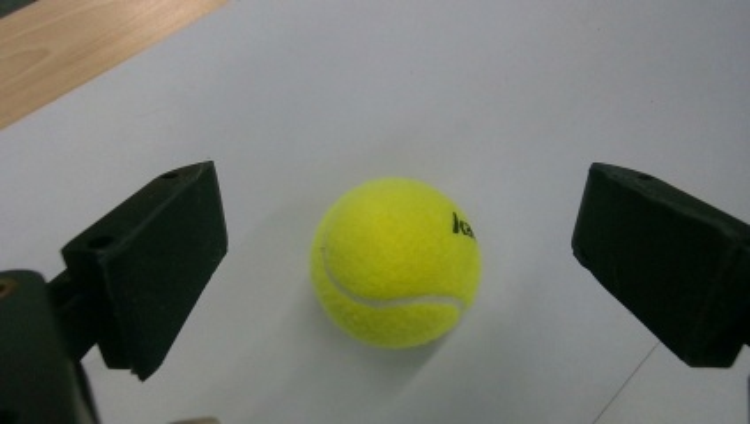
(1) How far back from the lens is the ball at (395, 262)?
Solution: roughly 0.123 metres
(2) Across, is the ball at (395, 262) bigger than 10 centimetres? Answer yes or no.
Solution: no
